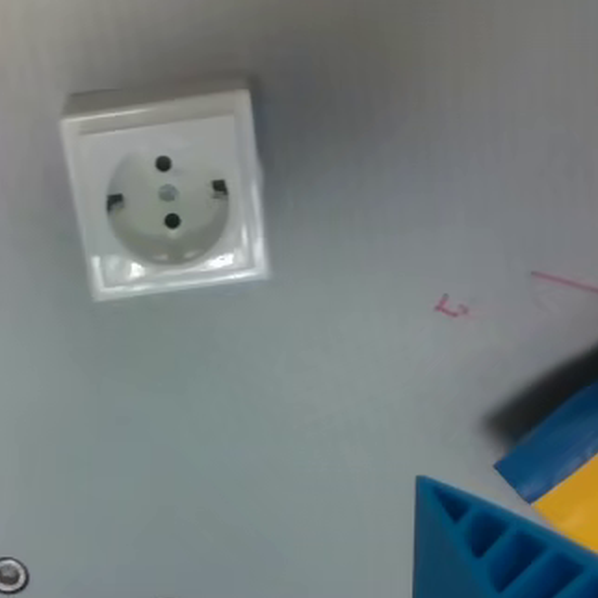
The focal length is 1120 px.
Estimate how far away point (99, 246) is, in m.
0.368
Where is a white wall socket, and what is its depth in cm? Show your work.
Pixel: (164, 169)
Opposite edges: (153, 92), (179, 287)
Span in the image = √((179 - 153)² + (287 - 92)²) = 197 px
True span ≈ 6.2 cm
Distance = focal length × true span / span in the image = 1120 × 6.2 / 197 = 35.2 cm
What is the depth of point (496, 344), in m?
0.430
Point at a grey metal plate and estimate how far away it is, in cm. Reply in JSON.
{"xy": [218, 448], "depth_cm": 44.8}
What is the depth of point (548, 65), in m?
0.391
